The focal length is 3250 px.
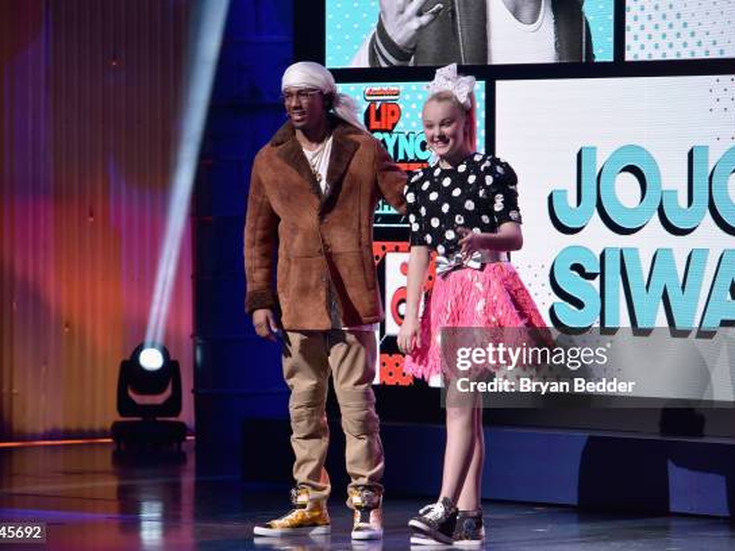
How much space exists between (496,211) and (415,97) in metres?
4.12

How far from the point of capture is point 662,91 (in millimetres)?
13312

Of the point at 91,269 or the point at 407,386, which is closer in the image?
the point at 407,386

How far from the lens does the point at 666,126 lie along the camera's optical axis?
13296 millimetres

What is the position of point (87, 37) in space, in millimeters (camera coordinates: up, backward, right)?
(1418, -19315, -1667)

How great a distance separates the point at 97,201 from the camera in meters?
19.5

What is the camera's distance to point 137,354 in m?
18.8

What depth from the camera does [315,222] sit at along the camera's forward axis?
10.7 metres

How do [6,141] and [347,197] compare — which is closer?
[347,197]

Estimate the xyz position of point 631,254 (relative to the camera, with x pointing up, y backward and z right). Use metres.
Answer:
(0.09, -13.40, 1.09)

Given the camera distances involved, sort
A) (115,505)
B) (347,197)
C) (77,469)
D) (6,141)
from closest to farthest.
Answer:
(347,197) < (115,505) < (77,469) < (6,141)

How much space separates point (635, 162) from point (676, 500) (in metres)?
1.81

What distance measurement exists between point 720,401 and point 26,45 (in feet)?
23.3

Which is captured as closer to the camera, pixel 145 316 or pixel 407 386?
pixel 407 386

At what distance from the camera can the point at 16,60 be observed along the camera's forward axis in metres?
18.9

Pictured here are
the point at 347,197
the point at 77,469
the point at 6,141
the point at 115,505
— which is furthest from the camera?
the point at 6,141

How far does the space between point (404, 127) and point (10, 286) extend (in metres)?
5.28

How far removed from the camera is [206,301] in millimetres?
18565

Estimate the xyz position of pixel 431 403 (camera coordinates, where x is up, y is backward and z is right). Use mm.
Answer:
(-560, -14238, 281)

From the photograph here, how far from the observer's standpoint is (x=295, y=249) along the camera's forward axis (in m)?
10.8

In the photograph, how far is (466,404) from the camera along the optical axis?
10118 mm

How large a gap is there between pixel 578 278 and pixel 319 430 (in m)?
2.96

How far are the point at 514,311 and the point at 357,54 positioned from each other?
451cm
